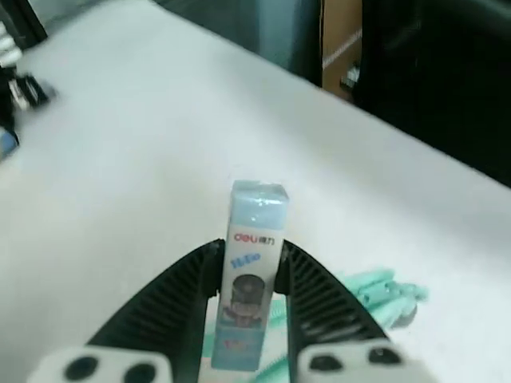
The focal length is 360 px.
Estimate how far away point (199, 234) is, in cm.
42.0
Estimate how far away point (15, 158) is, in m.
0.476
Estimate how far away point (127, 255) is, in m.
0.406
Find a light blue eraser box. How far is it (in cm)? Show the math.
Location: (251, 264)
Edge pixels: (222, 273), (274, 280)
Size in pixels = √((274 - 222)² + (280 - 273)²) = 52 px
Actual size ≈ 1.8 cm
Distance from the camera = focal length · actual size / size in pixels = 360 · 1.8 / 52 = 12.5 cm
